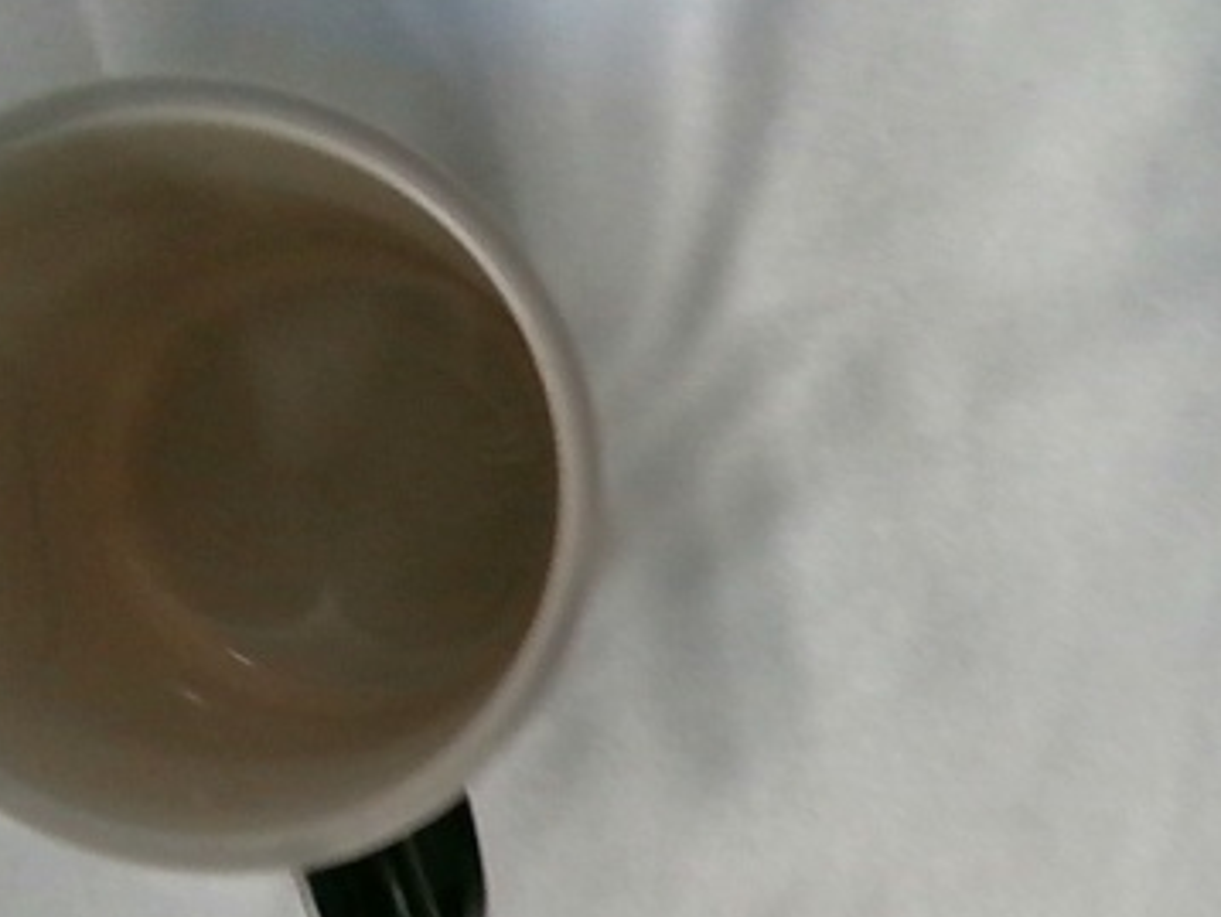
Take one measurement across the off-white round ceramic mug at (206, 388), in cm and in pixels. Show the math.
Real size ≈ 11.9 cm
Opposite edges: (95, 852), (272, 116)
Size in the image = √((272 - 95)² + (852 - 116)²) = 757 px
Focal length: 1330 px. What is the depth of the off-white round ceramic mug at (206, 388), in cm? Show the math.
Distance = focal length × real size / size in the image = 1330 × 11.9 / 757 = 20.9 cm
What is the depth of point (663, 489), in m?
0.247
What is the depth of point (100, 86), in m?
0.209
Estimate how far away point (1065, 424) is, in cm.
25.4
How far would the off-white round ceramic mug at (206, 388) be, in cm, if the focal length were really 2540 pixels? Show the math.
Distance = focal length × real size / size in the image = 2540 × 11.9 / 757 = 39.9 cm
